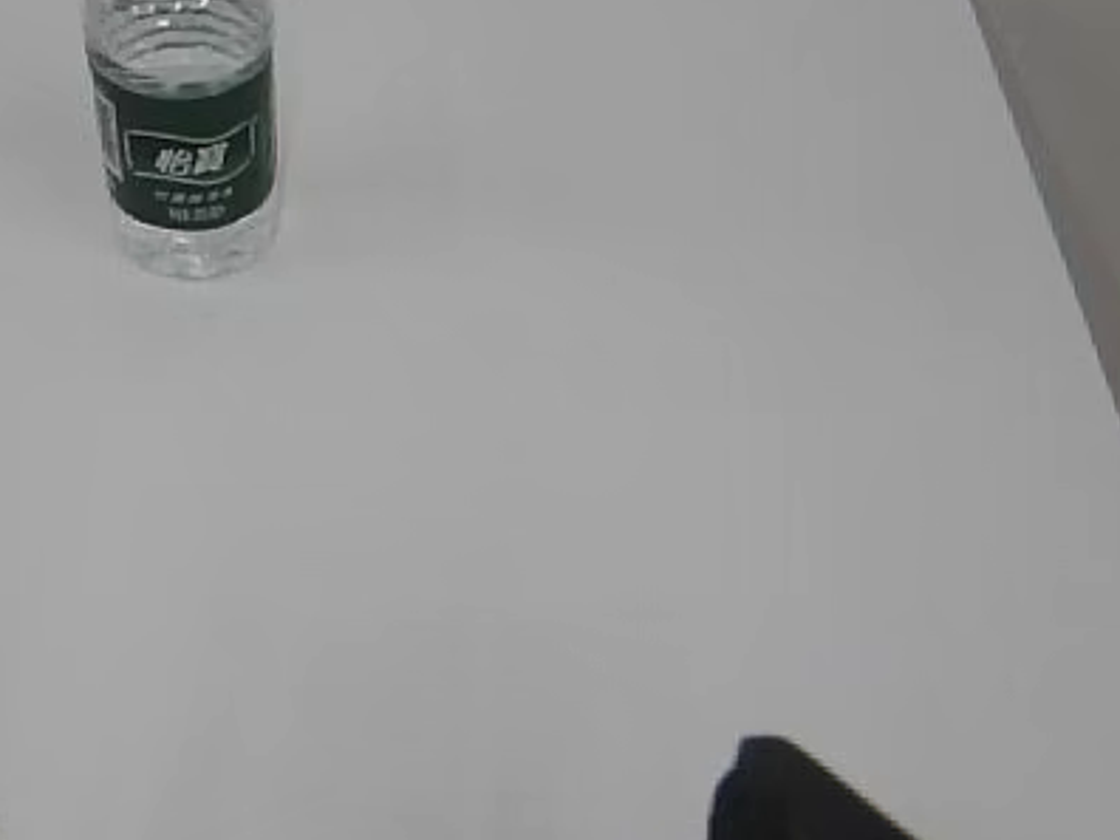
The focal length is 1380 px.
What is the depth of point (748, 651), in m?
0.405
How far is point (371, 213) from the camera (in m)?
0.514
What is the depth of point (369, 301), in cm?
48.6
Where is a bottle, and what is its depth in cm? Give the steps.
Location: (185, 94)
Opposite edges: (92, 76), (276, 71)
Apparent size = √((276 - 92)² + (76 - 71)²) = 184 px
True size ≈ 5.7 cm
Depth = focal length · true size / apparent size = 1380 · 5.7 / 184 = 42.8 cm
